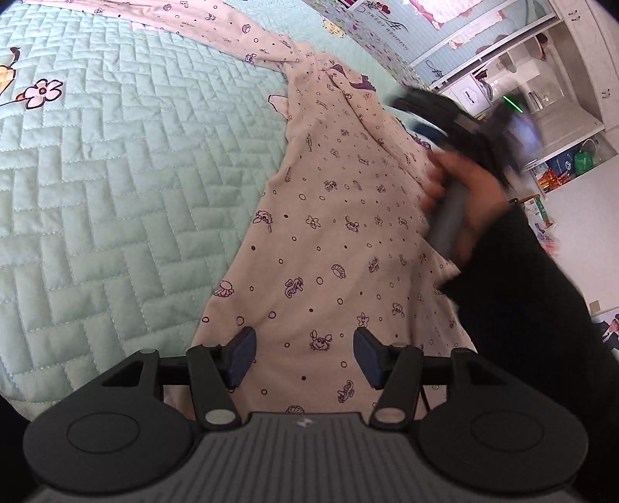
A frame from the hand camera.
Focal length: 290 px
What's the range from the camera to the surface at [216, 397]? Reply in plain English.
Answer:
Close to 6.6 cm.
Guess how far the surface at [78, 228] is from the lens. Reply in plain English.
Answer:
Looks like 10.8 cm.
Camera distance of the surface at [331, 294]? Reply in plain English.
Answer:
Depth: 20.2 cm.
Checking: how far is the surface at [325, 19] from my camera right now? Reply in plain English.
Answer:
About 55.8 cm.
